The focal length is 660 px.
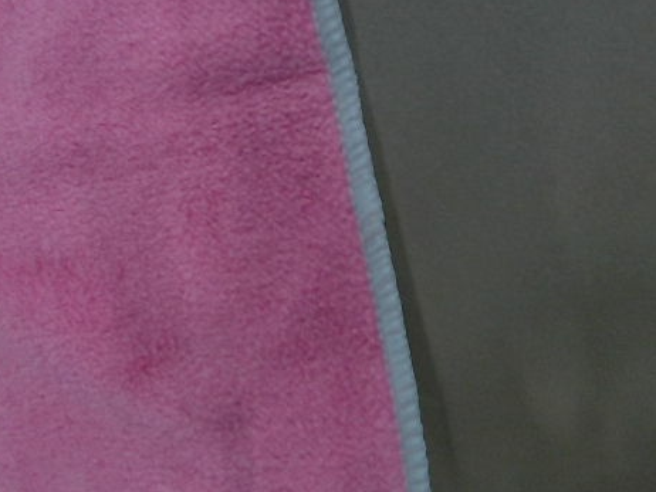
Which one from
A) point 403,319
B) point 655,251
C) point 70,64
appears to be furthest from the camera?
point 70,64

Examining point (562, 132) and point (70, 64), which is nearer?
point (562, 132)

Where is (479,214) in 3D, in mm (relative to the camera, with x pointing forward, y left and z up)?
(146, -33, 7)

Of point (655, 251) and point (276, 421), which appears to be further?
point (276, 421)

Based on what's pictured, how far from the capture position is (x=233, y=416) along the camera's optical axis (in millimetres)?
171

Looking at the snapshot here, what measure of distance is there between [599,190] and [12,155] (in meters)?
0.164

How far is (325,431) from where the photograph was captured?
163 millimetres

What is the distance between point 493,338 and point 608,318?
0.024 meters

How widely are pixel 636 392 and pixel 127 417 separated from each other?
0.425 feet

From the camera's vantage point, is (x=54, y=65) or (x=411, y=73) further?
(x=54, y=65)

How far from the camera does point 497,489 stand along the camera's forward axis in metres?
0.149

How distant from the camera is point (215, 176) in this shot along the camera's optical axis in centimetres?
16.8

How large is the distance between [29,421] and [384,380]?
117 mm

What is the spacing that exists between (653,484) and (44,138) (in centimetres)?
17.7

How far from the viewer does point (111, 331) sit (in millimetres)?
184

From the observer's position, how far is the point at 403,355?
0.152 m

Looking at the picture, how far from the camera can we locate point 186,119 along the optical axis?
170mm

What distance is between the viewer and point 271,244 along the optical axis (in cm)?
16.3

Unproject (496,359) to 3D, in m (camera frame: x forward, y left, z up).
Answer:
(0.147, -0.037, -0.025)

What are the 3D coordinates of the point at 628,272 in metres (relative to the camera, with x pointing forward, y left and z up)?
(0.135, -0.060, -0.005)

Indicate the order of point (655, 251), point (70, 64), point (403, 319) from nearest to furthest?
1. point (655, 251)
2. point (403, 319)
3. point (70, 64)

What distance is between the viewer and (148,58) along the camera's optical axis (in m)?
0.173
